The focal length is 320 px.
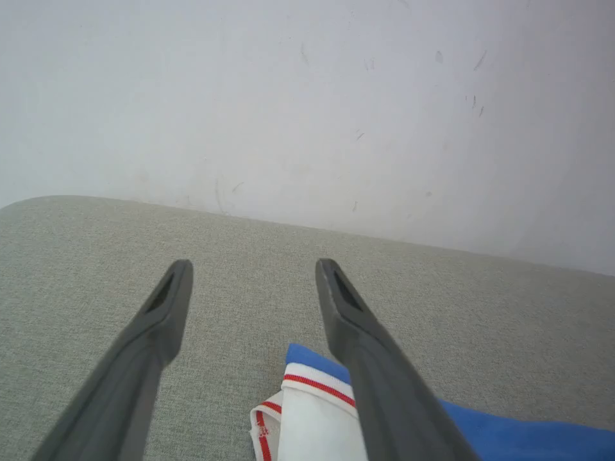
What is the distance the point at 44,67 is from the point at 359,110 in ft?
1.767

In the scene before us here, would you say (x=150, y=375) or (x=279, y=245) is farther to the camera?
(x=279, y=245)

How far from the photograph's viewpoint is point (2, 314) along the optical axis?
236 millimetres

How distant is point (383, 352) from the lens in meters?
0.074

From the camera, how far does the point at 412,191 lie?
0.615 metres

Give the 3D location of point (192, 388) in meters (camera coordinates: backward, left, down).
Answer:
(-0.218, 0.081, 0.112)

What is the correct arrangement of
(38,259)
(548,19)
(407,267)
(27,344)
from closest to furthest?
(27,344) < (38,259) < (407,267) < (548,19)

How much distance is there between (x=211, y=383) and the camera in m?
0.224

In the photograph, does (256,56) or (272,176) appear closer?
(256,56)

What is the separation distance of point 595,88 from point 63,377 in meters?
0.786

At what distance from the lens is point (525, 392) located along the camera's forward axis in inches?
11.04

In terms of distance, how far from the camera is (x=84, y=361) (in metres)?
0.217

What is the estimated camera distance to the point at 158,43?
46.4 cm

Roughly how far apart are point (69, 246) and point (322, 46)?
0.448 m

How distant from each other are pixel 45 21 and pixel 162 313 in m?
0.632

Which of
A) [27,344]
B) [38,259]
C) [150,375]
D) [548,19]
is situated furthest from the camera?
[548,19]

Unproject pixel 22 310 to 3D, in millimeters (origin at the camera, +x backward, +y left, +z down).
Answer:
(-243, 246, 70)

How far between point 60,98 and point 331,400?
2.076ft

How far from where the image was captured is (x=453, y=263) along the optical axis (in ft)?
1.530

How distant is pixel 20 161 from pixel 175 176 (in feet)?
1.046

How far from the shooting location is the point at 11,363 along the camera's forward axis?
20.3 centimetres

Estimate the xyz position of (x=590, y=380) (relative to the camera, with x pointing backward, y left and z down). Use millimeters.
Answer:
(-311, -256, 136)

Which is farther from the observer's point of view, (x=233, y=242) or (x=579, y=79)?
(x=579, y=79)
